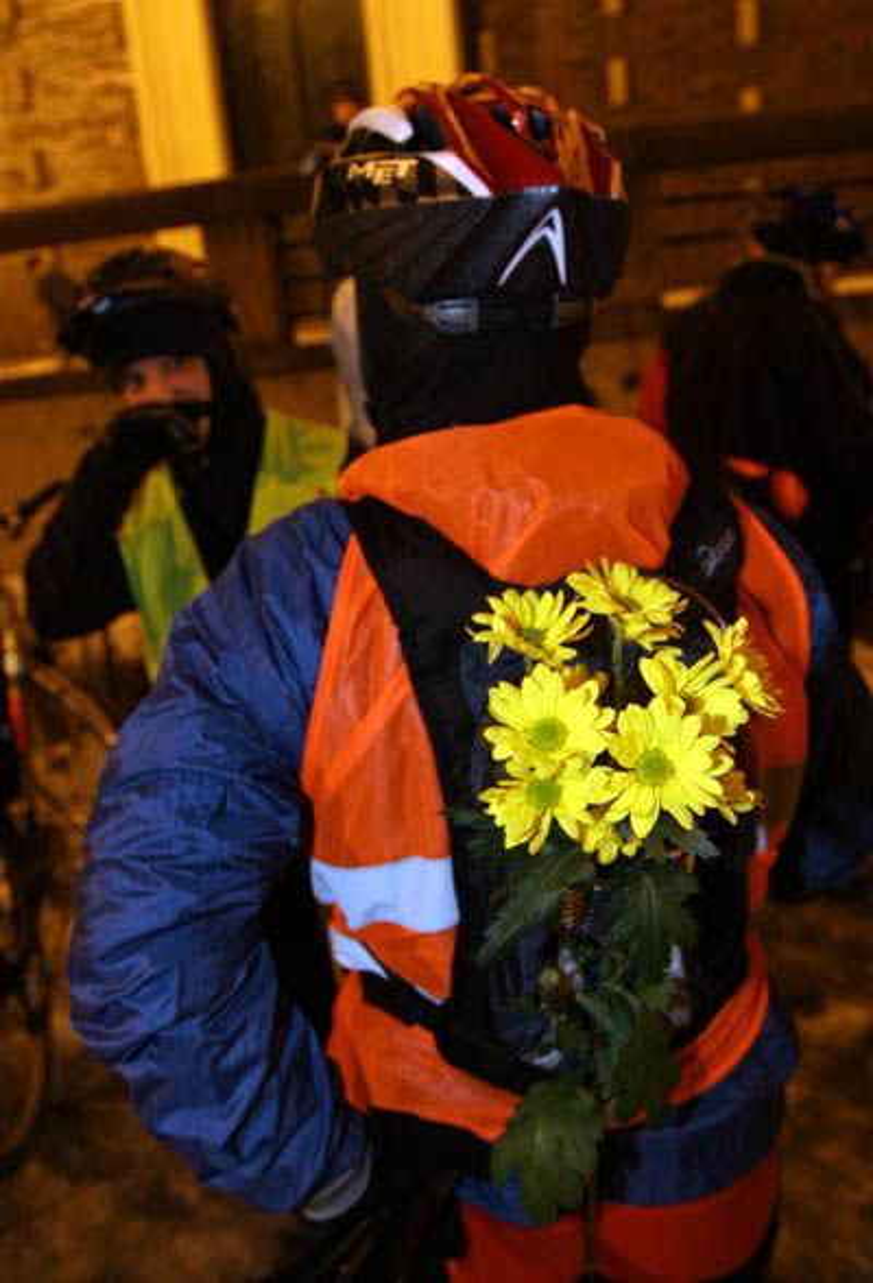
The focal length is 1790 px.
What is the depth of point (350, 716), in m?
1.24
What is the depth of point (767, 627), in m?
1.39
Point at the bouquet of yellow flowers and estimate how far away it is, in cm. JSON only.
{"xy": [610, 843], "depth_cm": 114.7}
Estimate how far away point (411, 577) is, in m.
1.24
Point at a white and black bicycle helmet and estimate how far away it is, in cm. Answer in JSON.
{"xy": [474, 206], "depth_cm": 130.9}
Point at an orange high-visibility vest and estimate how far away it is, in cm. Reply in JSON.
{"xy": [387, 747], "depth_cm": 123.5}
